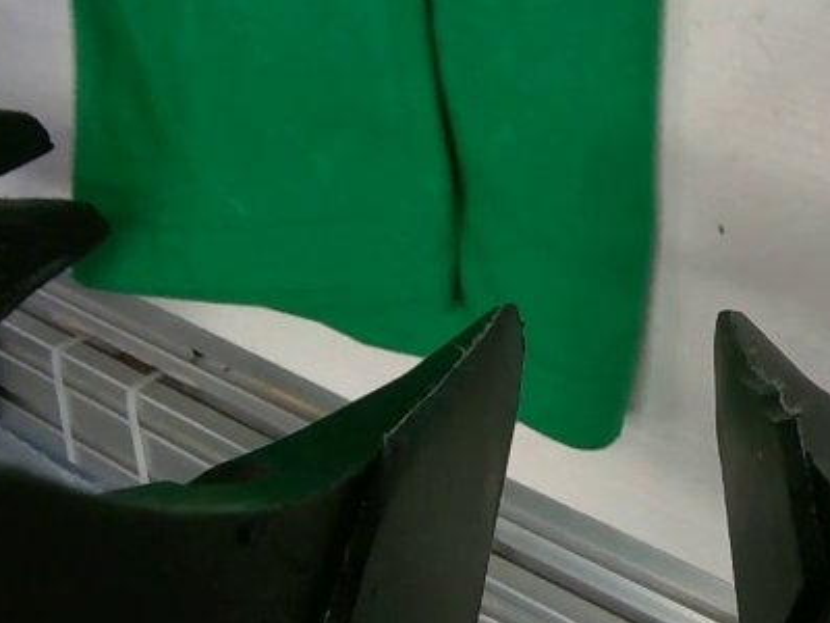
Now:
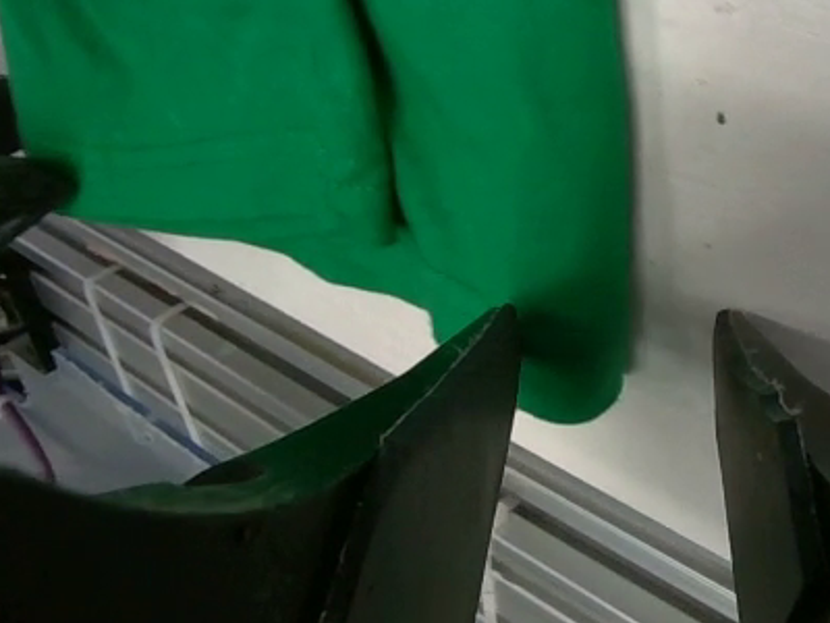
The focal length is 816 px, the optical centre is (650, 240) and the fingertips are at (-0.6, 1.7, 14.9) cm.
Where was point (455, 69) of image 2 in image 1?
[524, 185]
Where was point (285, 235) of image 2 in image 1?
[334, 304]
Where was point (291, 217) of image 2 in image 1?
[352, 289]
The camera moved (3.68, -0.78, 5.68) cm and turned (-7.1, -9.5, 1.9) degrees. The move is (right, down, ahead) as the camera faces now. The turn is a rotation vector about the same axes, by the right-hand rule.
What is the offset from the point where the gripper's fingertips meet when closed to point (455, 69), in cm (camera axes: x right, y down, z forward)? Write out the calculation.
In image 1: (524, 185)
Lens distortion: small
Corrected for the turn = (524, 185) rotated by (7.1, 9.5, -1.9) degrees = (656, 85)
Disparity in x = 656 - 455 = 201 px
Pixels from centre = 656 - 650 = 6 px
Depth = (focal length * move right - pixels from centre * move ahead) / disparity = (816 * 3.68 - 6 * 5.68) / 201 = (3002.88 - 34.08) / 201 = 2968.8 / 201 = 14.8 cm
Right of the camera = (x - centre x) * depth / focal length = (455 - 650) * 14.8 / 816 = -3.5 cm
Down from the camera = (y - centre y) * depth / focal length = (69 - 240) * 14.8 / 816 = -3.1 cm
From the fingertips = (right, down, depth) - fingertips = (-3.5, -3.1, 14.8) - (-0.6, 1.7, 14.9) = (-2.9, -4.8, -0.1) cm
Would the fingertips close on that exact spot? no
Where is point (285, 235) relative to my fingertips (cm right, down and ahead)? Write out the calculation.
In image 1: (334, 304)
Lens distortion: small
Corrected for the turn = (334, 304) rotated by (7.1, 9.5, -1.9) degrees = (483, 210)
Disparity in x = 483 - 285 = 198 px
Pixels from centre = 483 - 650 = -167 px
Depth = (focal length * move right - pixels from centre * move ahead) / disparity = (816 * 3.68 - (-167) * 5.68) / 198 = (3002.88 - (-948.56)) / 198 = 3951.44 / 198 = 20.0 cm
Right of the camera = (x - centre x) * depth / focal length = (285 - 650) * 20.0 / 816 = -8.9 cm
Down from the camera = (y - centre y) * depth / focal length = (235 - 240) * 20.0 / 816 = -0.1 cm
From the fingertips = (right, down, depth) - fingertips = (-8.9, -0.1, 20.0) - (-0.6, 1.7, 14.9) = (-8.3, -1.8, 5.1) cm
Would the fingertips close on that exact spot? no
